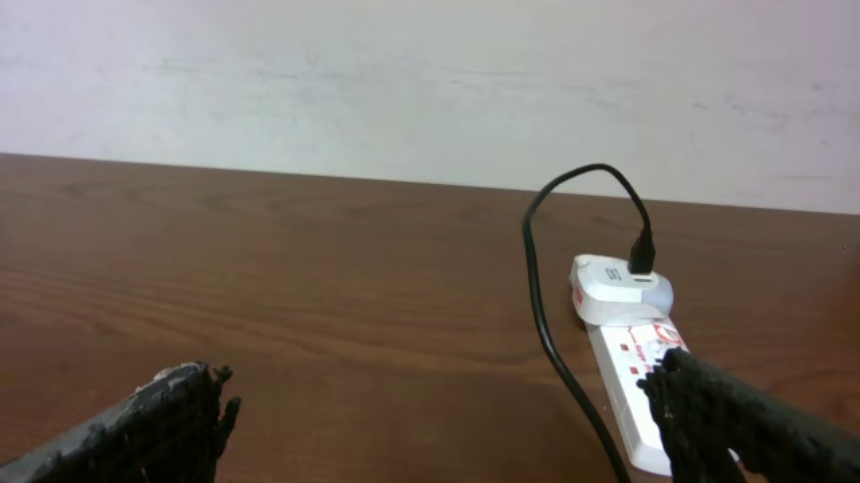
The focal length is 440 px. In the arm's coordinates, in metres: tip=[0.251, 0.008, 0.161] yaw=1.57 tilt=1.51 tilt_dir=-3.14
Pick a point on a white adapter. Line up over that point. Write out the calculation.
White adapter: at (622, 301)
Spot straight below the gripper: below the picture
Gap right in the picture ≈ 0.144 m
Gap up in the picture ≈ 0.193 m
Picture right, in the arm's axes = (cos(yaw), sin(yaw)) = (cos(1.57), sin(1.57)) = (0.001, 1.000)
Picture up, in the arm's axes = (-sin(yaw), cos(yaw)) = (-1.000, 0.001)
Move = gap right × picture right + gap up × picture up = 0.144 × (0.001, 1.000) + 0.193 × (-1.000, 0.001) = (-0.193, 0.144) m
Target = tip + move = (0.251, 0.008) + (-0.193, 0.144) = (0.058, 0.152) m
Length of the move = √((-0.193)² + 0.144²) = 0.241 m
Lined up before moving (within 0.02 m)? 0.241 ≥ 0.02, so no
